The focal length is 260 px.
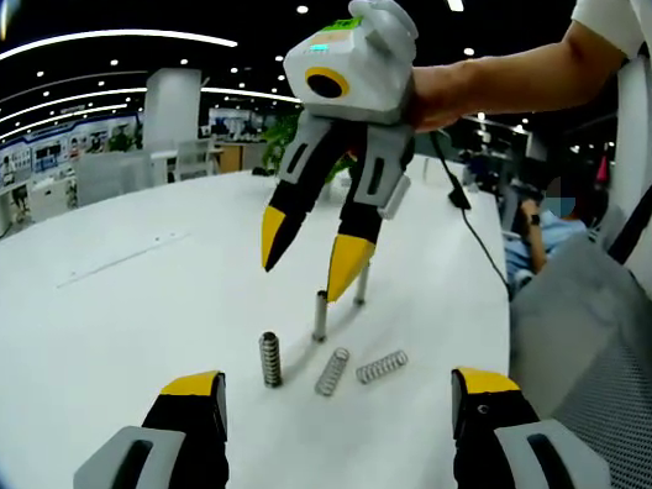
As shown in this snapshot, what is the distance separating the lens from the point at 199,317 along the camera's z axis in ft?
0.891

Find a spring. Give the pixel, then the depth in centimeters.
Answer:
(272, 364), 18.8 centimeters

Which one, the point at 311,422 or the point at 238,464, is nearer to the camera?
the point at 238,464

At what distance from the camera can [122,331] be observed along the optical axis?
0.732ft

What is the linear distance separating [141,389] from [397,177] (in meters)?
0.275

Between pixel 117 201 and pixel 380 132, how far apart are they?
0.953 meters

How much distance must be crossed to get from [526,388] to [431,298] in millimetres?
189

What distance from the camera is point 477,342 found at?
26.2cm

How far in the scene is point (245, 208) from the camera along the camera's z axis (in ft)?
2.194

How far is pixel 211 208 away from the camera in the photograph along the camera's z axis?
65.8 centimetres

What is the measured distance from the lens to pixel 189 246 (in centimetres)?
43.9

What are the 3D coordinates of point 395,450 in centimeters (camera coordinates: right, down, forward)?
(5.2, 15.6, 14.9)

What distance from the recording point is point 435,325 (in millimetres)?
294

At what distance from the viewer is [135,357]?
197 millimetres

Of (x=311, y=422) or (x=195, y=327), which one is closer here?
(x=311, y=422)

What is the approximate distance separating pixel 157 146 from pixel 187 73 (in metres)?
2.195

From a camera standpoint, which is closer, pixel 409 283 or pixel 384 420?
pixel 384 420

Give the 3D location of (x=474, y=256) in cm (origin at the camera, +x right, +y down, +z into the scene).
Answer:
(32.2, 2.4, 50.2)
